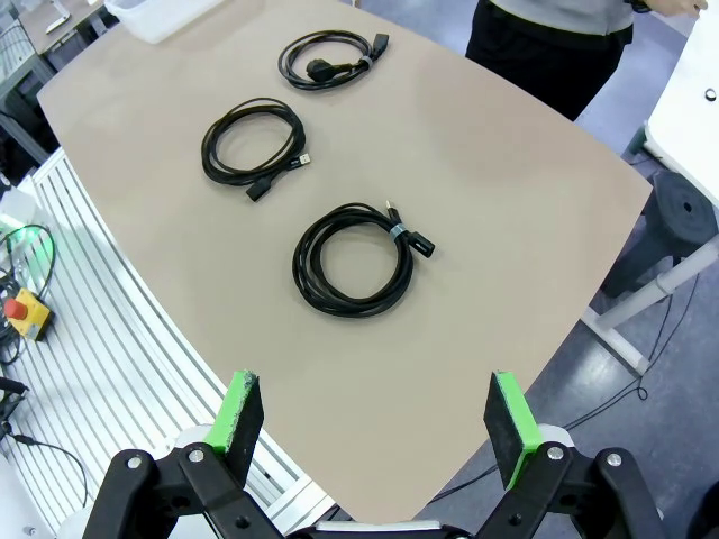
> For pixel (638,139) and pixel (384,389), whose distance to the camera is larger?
Pixel (638,139)
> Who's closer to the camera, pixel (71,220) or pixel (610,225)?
Pixel (610,225)
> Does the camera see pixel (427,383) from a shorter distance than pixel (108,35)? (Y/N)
Y
